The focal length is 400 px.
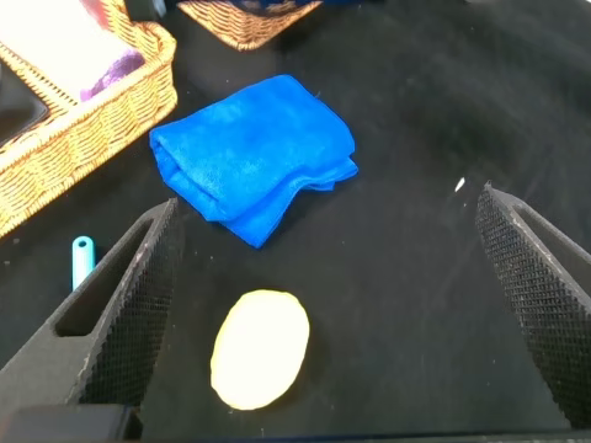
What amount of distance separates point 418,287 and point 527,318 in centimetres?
25.2

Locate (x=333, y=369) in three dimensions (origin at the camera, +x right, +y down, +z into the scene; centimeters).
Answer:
(2.8, 11.0, 29.5)

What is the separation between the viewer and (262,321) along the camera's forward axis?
10.30 inches

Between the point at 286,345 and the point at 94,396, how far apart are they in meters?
0.197

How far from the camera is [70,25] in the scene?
1.041 feet

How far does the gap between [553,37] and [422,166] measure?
351 mm

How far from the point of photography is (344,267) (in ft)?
1.102

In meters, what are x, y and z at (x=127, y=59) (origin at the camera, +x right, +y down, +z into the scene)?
(-0.141, -0.136, 0.332)

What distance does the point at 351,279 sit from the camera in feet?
1.089

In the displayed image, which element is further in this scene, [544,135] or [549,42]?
[549,42]

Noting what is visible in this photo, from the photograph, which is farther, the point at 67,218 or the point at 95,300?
the point at 67,218

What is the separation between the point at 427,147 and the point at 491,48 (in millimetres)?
219

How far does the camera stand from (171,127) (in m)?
0.328

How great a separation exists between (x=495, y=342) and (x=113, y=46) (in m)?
0.404

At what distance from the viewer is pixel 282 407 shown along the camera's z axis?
276 mm

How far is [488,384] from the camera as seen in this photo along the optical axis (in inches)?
12.38

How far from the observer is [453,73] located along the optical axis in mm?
486

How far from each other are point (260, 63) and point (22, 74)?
0.223 m

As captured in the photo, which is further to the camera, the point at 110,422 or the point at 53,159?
the point at 53,159

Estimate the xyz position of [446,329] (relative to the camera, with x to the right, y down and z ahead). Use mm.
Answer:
(125, 89, 329)

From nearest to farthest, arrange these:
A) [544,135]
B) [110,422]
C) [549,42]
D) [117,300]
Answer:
[110,422] → [117,300] → [544,135] → [549,42]

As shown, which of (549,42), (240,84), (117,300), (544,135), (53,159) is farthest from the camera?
(549,42)

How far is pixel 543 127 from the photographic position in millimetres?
469
